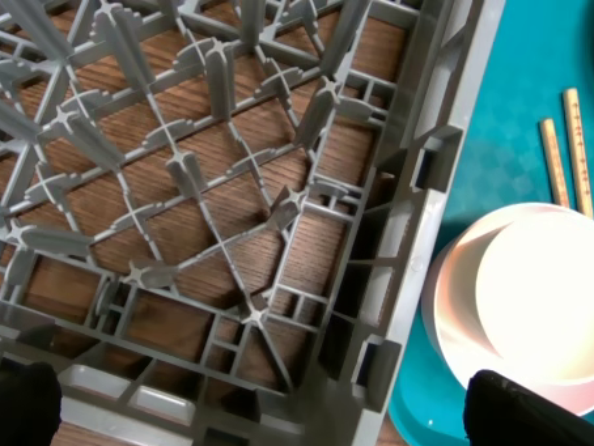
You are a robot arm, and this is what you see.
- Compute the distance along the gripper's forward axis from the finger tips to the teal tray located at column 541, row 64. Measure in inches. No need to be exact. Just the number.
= 10
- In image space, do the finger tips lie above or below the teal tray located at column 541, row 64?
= below
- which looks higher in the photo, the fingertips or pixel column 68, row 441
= the fingertips
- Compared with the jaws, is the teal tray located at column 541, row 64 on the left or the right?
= right
